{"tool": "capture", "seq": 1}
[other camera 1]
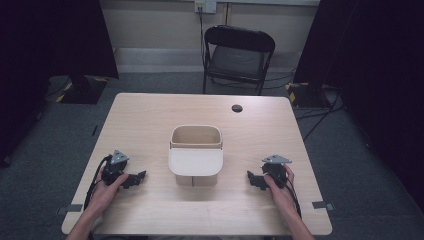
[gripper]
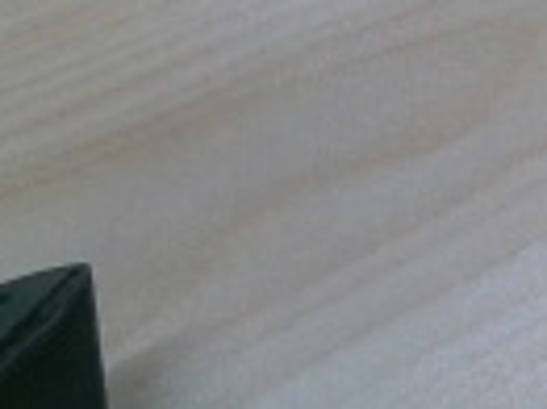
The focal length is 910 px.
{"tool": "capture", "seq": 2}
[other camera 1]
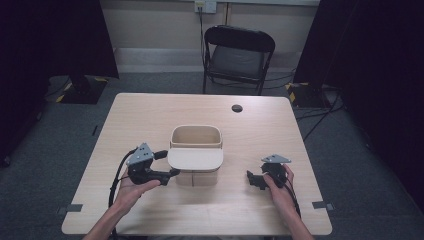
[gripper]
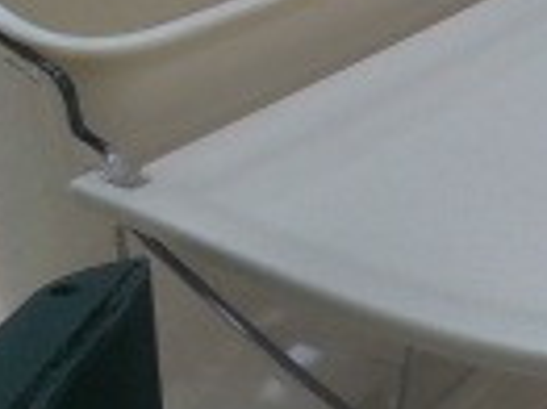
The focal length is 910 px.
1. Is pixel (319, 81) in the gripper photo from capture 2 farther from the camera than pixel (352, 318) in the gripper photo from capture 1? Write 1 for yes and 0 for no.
1
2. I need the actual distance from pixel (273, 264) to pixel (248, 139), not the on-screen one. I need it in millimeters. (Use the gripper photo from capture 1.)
about 19 millimeters
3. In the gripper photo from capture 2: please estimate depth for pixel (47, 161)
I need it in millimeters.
about 123 millimeters
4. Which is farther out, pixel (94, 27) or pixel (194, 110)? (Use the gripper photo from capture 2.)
pixel (94, 27)
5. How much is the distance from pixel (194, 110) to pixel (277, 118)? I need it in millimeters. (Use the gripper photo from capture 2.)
about 11 millimeters
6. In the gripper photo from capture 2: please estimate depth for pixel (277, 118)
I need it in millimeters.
about 119 millimeters
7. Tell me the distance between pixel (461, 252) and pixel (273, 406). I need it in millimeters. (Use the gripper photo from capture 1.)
about 30 millimeters
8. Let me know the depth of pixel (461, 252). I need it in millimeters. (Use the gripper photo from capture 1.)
about 110 millimeters
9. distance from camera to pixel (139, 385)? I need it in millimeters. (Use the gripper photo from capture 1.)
about 106 millimeters
